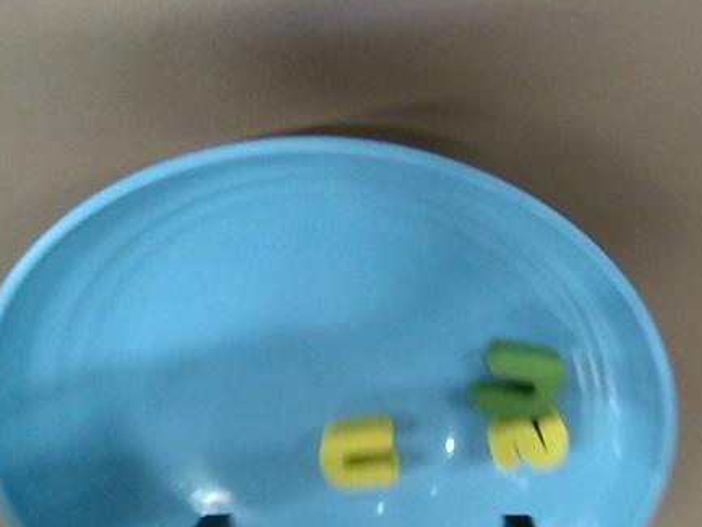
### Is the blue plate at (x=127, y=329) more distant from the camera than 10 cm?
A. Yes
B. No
A

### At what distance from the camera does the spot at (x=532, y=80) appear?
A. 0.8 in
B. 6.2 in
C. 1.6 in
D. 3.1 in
B

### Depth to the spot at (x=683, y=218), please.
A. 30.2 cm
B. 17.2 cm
B

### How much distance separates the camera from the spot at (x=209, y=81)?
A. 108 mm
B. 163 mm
B

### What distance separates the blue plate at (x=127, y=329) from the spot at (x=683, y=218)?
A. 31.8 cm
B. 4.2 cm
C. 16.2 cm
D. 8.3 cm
C

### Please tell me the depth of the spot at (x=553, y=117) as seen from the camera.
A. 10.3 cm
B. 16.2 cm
B

